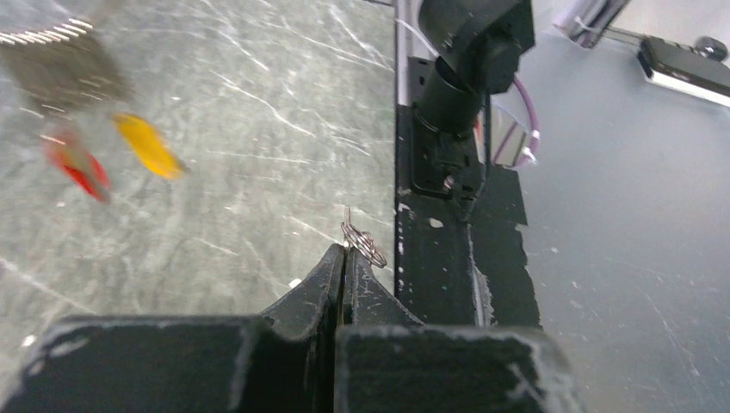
Input: From where the camera stands, is the surface at <637, 23> or the surface at <522, 188> closer?
Output: surface at <522, 188>
Input: Give the depth of the surface at <405, 144> relative to the camera. Measure in centimeters. Digits only.
Output: 36.9
Input: The surface at <243, 94> from the surface at <349, 119>, distance, in centimeters? Digits only.
Output: 10.7
Input: Please estimate how far the surface at <491, 280> lies from the surface at <405, 144>. Measure in centimeters. Digits only.
Output: 15.4
